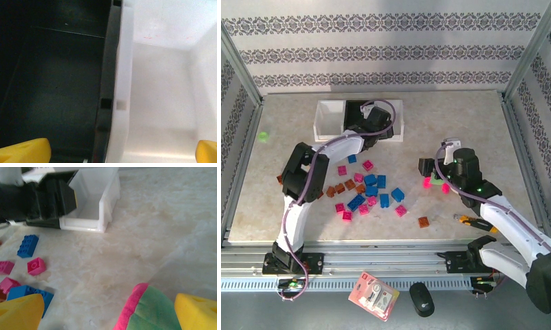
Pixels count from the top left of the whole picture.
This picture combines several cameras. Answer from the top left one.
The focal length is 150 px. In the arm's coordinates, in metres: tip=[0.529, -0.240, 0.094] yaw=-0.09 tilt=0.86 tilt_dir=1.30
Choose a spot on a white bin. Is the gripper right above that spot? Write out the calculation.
White bin: pixel (163, 94)
Spot straight below the gripper: (119, 148)
Error right in the image: about 0.065 m
Error up in the image: about 0.065 m
Image right, in the arm's axes = (cos(yaw), sin(yaw)) = (cos(-0.09), sin(-0.09)) = (0.996, -0.090)
Image up, in the arm's axes = (-sin(yaw), cos(yaw)) = (0.090, 0.996)
Move = error right * image right + error up * image up = 0.065 * (0.996, -0.090) + 0.065 * (0.090, 0.996) = (0.071, 0.059) m
New position = tip + move = (0.529, -0.240) + (0.071, 0.059) = (0.600, -0.181) m
Distance to move = sqrt(0.071^2 + 0.059^2) = 0.092 m
Lined up (within 0.02 m)? 0.092 >= 0.02, so no
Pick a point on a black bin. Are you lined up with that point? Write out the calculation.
Black bin: pixel (55, 86)
Spot straight below the gripper: (119, 148)
Error right in the image: about -0.064 m
Error up in the image: about 0.066 m
Image right, in the arm's axes = (cos(yaw), sin(yaw)) = (cos(-0.09), sin(-0.09)) = (0.996, -0.090)
Image up, in the arm's axes = (-sin(yaw), cos(yaw)) = (0.090, 0.996)
Move = error right * image right + error up * image up = -0.064 * (0.996, -0.090) + 0.066 * (0.090, 0.996) = (-0.058, 0.071) m
New position = tip + move = (0.529, -0.240) + (-0.058, 0.071) = (0.471, -0.169) m
Distance to move = sqrt((-0.058)^2 + 0.071^2) = 0.092 m
Lined up (within 0.02 m)? 0.092 >= 0.02, so no
